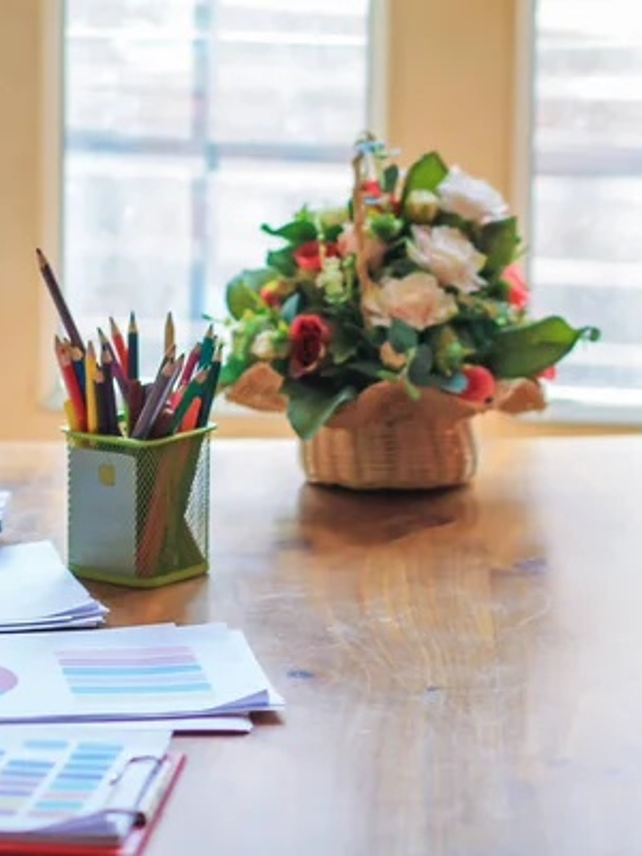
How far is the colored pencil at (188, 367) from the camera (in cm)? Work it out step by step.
Edge pixels: (197, 343), (182, 386)
Real span across the view ≈ 3.2 cm
Span in the image = √((197 - 182)² + (386 - 343)²) = 46 px
Focal length ≈ 3010 px
Depth = focal length · real span / span in the image = 3010 · 3.2 / 46 = 209.4 cm
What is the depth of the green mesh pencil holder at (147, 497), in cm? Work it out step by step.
Edge pixels: (136, 439), (136, 588)
Real span across the view ≈ 10.4 cm
Span in the image = 588 - 439 = 149 px
Depth = focal length · real span / span in the image = 3010 · 10.4 / 149 = 210.1 cm
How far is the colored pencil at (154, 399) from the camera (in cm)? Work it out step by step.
Edge pixels: (174, 349), (136, 439)
Real span across the view ≈ 6.9 cm
Span in the image = √((174 - 136)² + (439 - 349)²) = 98 px
Depth = focal length · real span / span in the image = 3010 · 6.9 / 98 = 211.9 cm
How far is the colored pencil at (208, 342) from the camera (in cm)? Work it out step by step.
Edge pixels: (210, 324), (205, 367)
Real span across the view ≈ 3.1 cm
Span in the image = √((210 - 205)² + (367 - 324)²) = 43 px
Depth = focal length · real span / span in the image = 3010 · 3.1 / 43 = 217.0 cm
